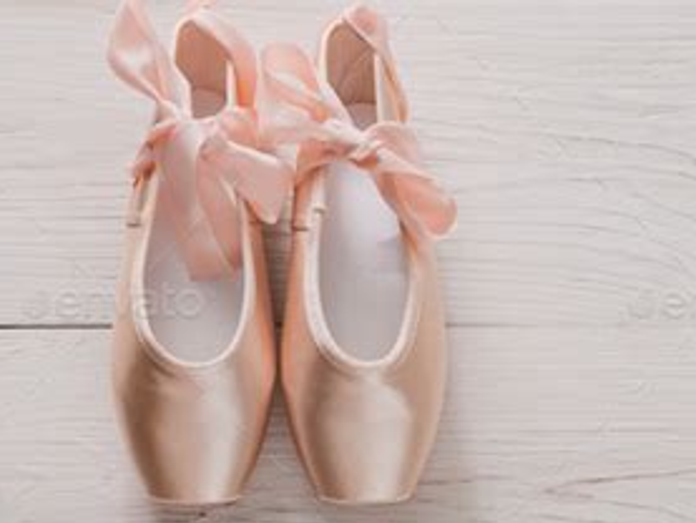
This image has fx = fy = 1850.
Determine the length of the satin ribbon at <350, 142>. around 11.3 cm
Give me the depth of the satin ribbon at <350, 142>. About 83.5 cm.
